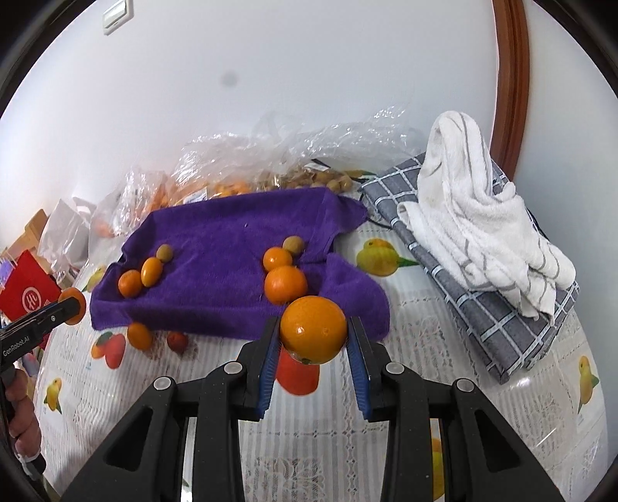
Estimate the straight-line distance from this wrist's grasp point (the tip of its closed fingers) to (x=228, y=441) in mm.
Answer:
89

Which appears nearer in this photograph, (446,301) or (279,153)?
(446,301)

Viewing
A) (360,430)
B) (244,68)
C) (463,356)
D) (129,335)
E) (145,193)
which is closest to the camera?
(360,430)

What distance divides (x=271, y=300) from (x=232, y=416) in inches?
6.70

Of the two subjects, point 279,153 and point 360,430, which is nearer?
point 360,430

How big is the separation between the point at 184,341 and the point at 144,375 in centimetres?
7.3

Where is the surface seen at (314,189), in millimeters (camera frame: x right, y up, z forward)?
(2, 105, 332)

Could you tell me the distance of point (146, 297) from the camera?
264 mm

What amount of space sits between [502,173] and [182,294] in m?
0.492

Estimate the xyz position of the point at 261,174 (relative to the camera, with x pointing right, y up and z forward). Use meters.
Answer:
(-0.090, 0.150, 0.379)

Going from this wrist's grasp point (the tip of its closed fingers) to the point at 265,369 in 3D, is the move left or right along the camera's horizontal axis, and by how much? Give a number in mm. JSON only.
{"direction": "left", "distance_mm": 18}

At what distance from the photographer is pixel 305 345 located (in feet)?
0.331

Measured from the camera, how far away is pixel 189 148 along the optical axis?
1.216 feet

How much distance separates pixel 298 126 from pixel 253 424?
40.0 centimetres

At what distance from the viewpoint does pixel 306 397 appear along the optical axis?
0.179 metres

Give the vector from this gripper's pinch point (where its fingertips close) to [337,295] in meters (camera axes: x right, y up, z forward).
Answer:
(0.019, 0.008, 0.072)

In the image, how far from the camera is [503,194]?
182mm

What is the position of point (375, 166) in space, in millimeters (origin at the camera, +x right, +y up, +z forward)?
(105, 166, 376)

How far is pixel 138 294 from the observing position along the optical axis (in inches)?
10.41

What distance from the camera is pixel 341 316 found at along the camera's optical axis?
10.9cm

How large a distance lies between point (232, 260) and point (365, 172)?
280 mm

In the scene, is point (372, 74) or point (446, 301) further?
point (372, 74)

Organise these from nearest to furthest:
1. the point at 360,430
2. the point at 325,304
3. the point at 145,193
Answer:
the point at 325,304
the point at 360,430
the point at 145,193

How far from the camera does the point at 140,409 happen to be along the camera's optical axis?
0.047 m

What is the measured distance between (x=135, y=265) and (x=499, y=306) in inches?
18.89

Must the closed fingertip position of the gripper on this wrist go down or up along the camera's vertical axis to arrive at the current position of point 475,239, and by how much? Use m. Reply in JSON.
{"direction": "up", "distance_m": 0.059}

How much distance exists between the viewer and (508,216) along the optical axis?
0.175 meters
